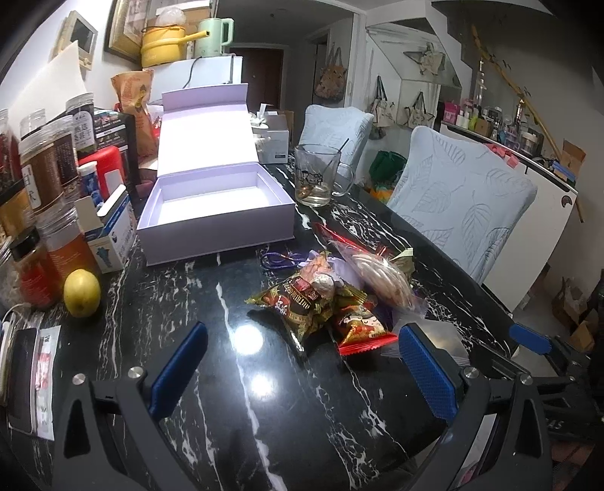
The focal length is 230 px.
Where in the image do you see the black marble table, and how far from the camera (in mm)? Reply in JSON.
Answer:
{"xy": [225, 378], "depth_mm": 171}

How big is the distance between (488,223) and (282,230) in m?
0.520

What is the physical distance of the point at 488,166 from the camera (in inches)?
17.82

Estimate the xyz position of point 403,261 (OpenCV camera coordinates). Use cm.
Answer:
(11.2, 0.6, 23.7)

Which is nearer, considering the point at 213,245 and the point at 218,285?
the point at 218,285

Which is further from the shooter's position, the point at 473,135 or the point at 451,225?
the point at 473,135

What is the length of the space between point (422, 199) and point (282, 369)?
63.3 cm

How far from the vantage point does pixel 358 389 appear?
0.563ft

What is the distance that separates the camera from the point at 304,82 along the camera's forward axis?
2.704 meters

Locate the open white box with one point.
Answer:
[214, 212]

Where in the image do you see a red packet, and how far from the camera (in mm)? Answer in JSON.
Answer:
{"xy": [358, 329], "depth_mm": 184}

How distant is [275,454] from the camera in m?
0.123

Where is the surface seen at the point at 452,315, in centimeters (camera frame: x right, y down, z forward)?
(19.1, 7.6, 24.0)

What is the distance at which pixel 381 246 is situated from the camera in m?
0.350

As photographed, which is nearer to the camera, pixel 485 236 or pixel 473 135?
pixel 485 236

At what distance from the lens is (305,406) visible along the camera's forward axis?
15.8cm

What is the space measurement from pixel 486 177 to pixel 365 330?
0.594 meters

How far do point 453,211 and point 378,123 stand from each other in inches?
68.95

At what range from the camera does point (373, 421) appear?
0.147m

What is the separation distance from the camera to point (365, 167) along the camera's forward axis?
219.2 cm

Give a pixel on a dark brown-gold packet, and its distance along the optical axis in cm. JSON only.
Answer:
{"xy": [298, 305], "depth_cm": 19.2}

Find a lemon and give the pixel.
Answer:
(82,292)
